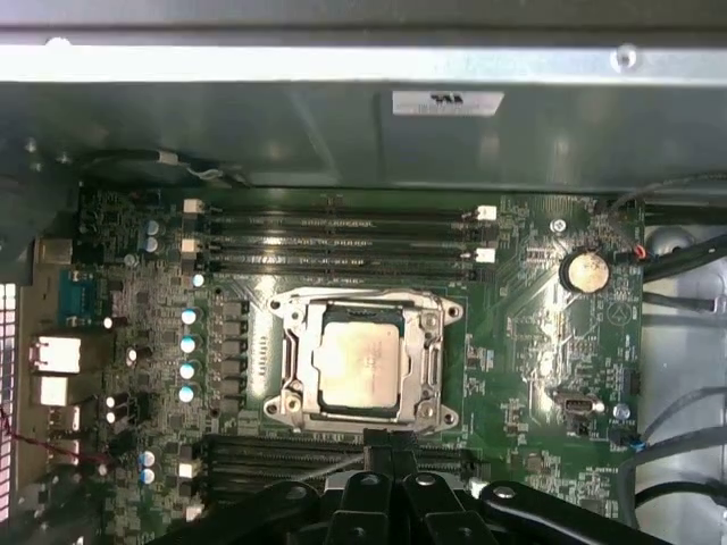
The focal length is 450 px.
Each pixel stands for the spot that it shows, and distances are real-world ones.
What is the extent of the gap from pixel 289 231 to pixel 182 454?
0.420 ft

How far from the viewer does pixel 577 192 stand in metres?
0.23

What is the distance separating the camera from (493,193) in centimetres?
23.7

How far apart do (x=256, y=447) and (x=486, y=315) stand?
0.14 metres

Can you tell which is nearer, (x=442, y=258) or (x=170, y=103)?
(x=170, y=103)

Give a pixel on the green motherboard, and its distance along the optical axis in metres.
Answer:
(534, 341), 0.235 metres

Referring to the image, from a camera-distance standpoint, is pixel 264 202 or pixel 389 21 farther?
pixel 264 202

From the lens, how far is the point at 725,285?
0.24 meters

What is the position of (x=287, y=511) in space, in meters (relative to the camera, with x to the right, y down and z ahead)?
(-0.017, 0.053, 0.102)

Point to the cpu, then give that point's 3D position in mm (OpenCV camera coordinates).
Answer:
(359, 365), at (-2, 45, 233)

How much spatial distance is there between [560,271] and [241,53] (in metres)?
0.20

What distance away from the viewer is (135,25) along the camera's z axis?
3.66 inches

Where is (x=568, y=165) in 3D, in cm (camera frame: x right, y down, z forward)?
(8.6, -4.7, 18.6)

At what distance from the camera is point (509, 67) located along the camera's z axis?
89 mm

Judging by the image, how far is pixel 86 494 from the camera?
247 millimetres

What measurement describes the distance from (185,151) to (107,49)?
0.358ft

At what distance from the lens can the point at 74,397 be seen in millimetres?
229

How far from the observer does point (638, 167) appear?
0.604 feet

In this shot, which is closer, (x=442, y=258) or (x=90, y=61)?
(x=90, y=61)
